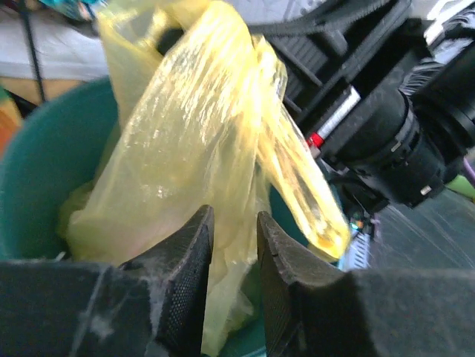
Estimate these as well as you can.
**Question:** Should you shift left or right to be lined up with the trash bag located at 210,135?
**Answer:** left

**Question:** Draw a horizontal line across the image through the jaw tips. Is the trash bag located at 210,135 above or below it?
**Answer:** above

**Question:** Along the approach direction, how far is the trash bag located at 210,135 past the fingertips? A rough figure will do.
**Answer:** approx. 1 inch

